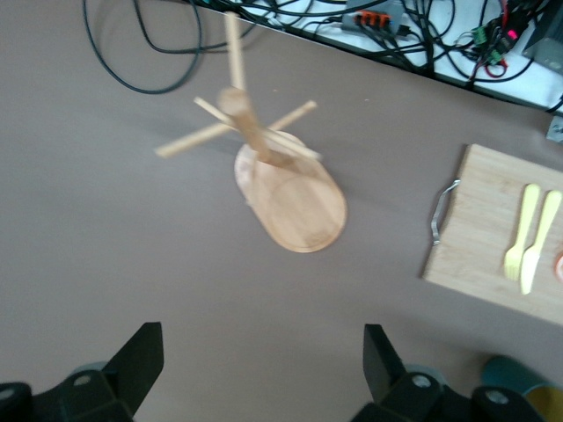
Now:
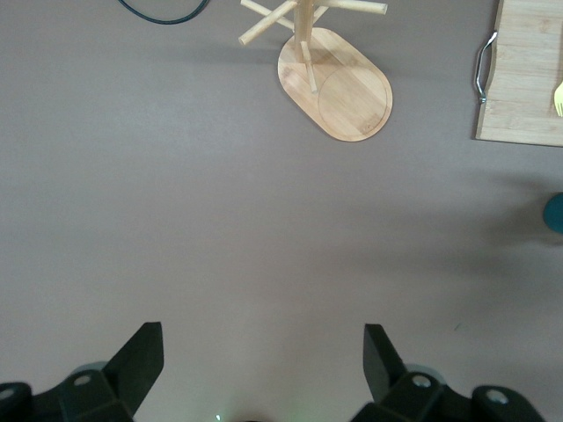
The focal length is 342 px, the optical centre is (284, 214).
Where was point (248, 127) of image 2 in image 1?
[194, 210]
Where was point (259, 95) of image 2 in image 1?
[213, 182]
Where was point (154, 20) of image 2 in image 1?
[128, 85]
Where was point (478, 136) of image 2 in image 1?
[425, 278]
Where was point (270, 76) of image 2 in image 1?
[228, 166]
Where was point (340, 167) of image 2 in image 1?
[278, 274]
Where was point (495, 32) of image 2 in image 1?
[457, 179]
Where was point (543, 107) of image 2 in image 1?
[493, 264]
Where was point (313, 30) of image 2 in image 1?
[278, 135]
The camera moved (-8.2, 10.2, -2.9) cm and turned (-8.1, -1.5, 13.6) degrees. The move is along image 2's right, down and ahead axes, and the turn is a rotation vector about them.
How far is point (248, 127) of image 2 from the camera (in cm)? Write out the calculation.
Same point in image 1: (194, 210)
Lens distortion: small
Without the rotation = (194, 210) rotated by (8.1, 1.5, -13.6) degrees = (199, 182)
Shift in y = 182 − 127 = 55 px
Pixels from centre = 182 − 214 = -32 px
Depth = (focal length × move down − pixels from centre × move ahead) ÷ shift = (342 × 10.2 − (-32) × (-2.9)) ÷ 55 = (3488.4 − 92.8) ÷ 55 = 3395.6 ÷ 55 = 61.7 cm
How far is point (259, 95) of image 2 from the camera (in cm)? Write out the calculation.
Same point in image 1: (213, 182)
Lens distortion: small
Without the rotation = (213, 182) rotated by (8.1, 1.5, -13.6) degrees = (210, 150)
Shift in y = 150 − 95 = 55 px
Pixels from centre = 150 − 214 = -64 px
Depth = (focal length × move down − pixels from centre × move ahead) ÷ shift = (342 × 10.2 − (-64) × (-2.9)) ÷ 55 = (3488.4 − 185.6) ÷ 55 = 3302.8 ÷ 55 = 60.1 cm
